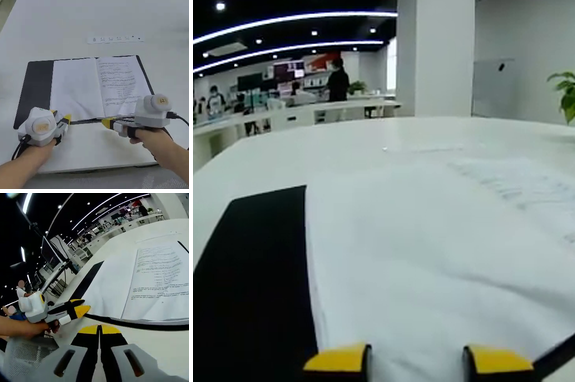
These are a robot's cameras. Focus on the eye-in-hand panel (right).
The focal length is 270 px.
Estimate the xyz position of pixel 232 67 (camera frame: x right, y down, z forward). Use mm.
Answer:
(-4067, -3380, 5596)

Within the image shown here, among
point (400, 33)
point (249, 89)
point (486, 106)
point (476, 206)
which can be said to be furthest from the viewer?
point (249, 89)

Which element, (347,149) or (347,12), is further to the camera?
(347,12)

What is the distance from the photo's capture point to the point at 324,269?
17.7cm

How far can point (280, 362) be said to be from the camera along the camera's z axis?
0.108m

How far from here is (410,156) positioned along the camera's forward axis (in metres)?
0.457

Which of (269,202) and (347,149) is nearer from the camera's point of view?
(269,202)

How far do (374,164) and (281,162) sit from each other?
7.67 inches

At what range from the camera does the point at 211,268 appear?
0.184 metres

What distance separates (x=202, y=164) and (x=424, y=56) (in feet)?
8.103

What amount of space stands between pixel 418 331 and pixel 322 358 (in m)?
0.057

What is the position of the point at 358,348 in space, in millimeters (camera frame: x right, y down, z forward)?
(-12, 65, 95)

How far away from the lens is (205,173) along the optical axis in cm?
49.5

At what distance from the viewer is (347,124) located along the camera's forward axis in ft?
3.048

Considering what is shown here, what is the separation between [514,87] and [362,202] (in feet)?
11.037

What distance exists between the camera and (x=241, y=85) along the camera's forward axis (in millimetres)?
4743

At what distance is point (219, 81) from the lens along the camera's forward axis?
18.524ft

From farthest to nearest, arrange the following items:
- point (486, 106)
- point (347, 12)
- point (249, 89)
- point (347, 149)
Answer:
point (249, 89)
point (347, 12)
point (486, 106)
point (347, 149)

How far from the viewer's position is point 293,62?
4.485 m

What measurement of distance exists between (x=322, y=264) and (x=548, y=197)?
9.69 inches

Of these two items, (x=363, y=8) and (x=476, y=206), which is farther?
(x=363, y=8)

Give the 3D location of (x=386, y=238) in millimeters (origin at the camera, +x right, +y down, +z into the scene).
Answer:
(2, 38, 209)

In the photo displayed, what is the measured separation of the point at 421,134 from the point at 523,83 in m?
2.862
